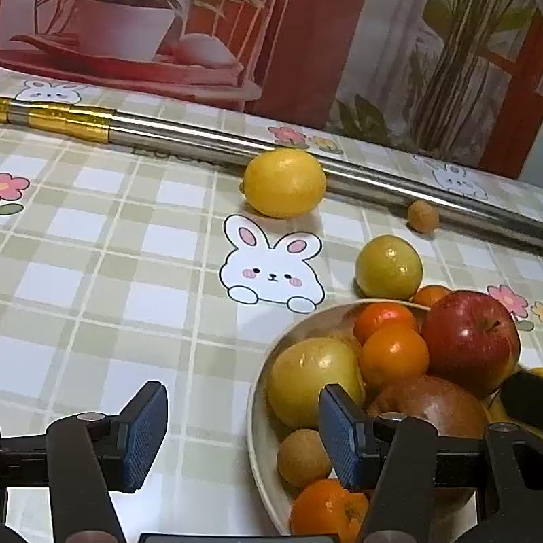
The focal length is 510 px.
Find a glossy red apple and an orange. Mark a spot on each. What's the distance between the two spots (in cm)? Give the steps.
Glossy red apple: at (471, 334), depth ≈ 23.9 cm
Orange: at (376, 315), depth ≈ 27.0 cm
Offset in the image plane ≈ 4.5 cm
Depth offset = 27.0 − 23.9 = 3.1 cm
Total distance = √(offset in the image plane² + depth offset²) = √(4.5² + 3.1²) = 5.5 cm
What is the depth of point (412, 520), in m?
0.063
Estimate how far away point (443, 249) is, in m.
0.411
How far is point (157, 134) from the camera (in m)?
0.410
